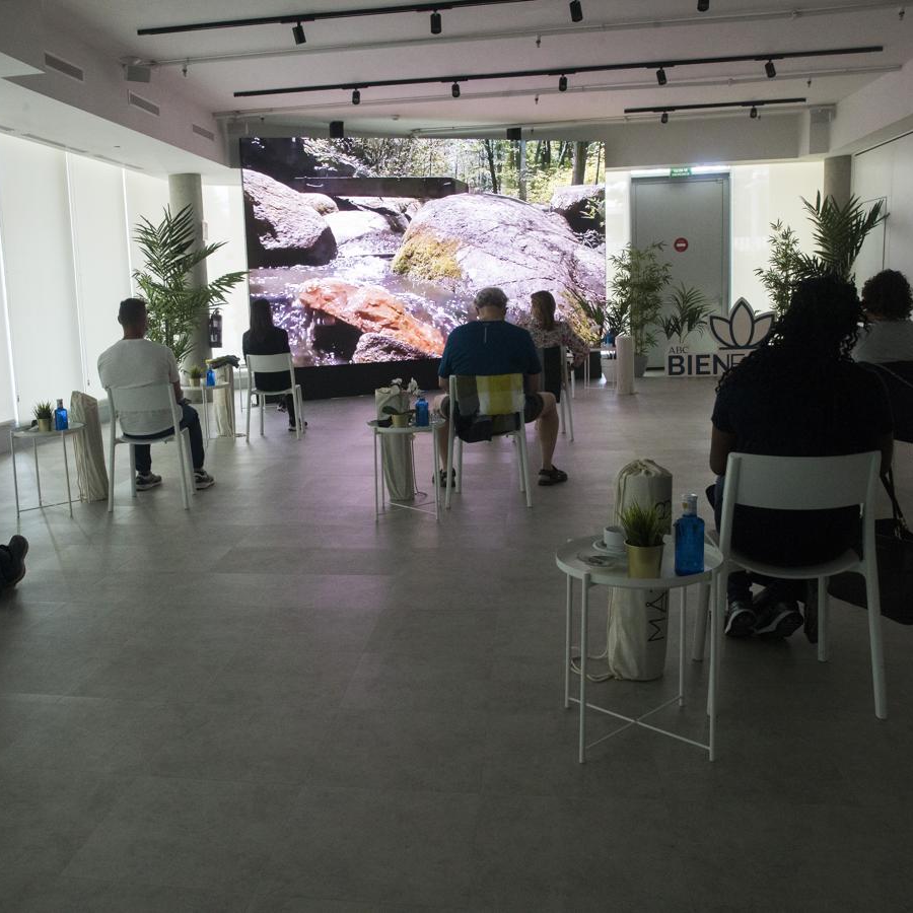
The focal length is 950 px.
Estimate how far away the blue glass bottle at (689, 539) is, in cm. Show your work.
Edges: (689, 493), (689, 575)
True size ≈ 22.1 cm
Size in pixels = 575 - 493 = 82 px
Distance = focal length × true size / size in pixels = 950 × 22.1 / 82 = 256.0 cm
